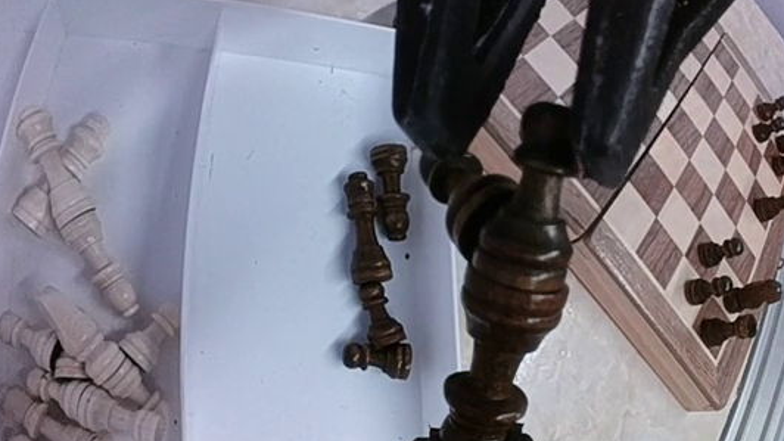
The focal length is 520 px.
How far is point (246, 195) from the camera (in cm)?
20.9
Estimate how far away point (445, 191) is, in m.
0.09
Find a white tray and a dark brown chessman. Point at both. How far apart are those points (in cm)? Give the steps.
White tray: at (295, 440), depth: about 18.7 cm
Dark brown chessman: at (391, 157), depth: about 23.1 cm
Gap in the image plane: about 12.1 cm
Depth gap = 23.1 - 18.7 = 4.4 cm
Distance = sqrt(gap in the image plane^2 + depth gap^2) = sqrt(12.1^2 + 4.4^2) = 12.9 cm
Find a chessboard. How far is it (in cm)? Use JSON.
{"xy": [702, 168], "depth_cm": 32.3}
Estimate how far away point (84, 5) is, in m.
0.17
